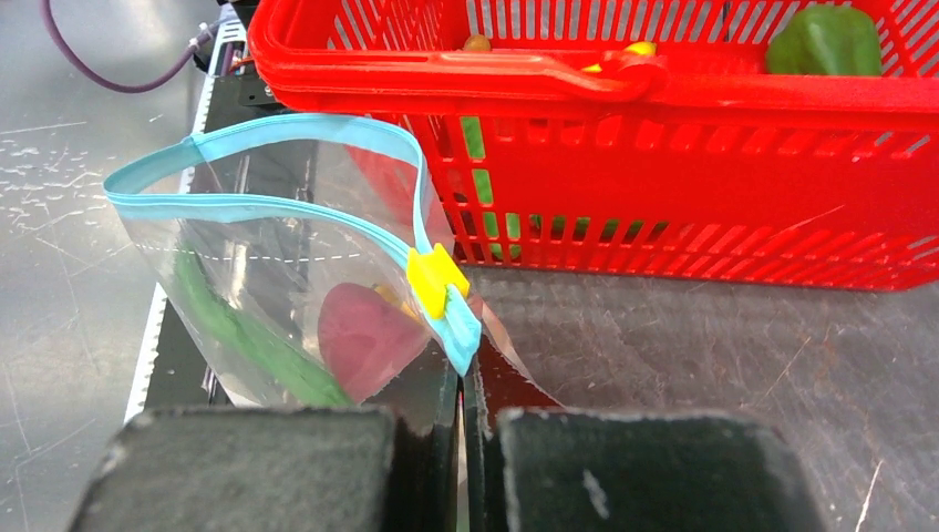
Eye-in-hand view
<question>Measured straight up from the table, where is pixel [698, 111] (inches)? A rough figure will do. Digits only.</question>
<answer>9</answer>
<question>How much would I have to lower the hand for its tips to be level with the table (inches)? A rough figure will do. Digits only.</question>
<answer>9</answer>
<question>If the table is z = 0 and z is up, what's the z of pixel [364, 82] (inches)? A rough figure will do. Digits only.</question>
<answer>9</answer>
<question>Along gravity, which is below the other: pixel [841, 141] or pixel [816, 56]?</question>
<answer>pixel [816, 56]</answer>
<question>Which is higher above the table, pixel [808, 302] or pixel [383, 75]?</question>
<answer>pixel [383, 75]</answer>
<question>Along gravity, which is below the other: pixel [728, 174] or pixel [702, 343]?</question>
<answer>pixel [702, 343]</answer>
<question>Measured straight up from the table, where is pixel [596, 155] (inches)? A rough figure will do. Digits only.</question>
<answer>7</answer>
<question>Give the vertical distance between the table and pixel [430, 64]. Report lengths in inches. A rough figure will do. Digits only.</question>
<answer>9</answer>
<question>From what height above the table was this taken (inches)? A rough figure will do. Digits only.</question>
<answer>14</answer>
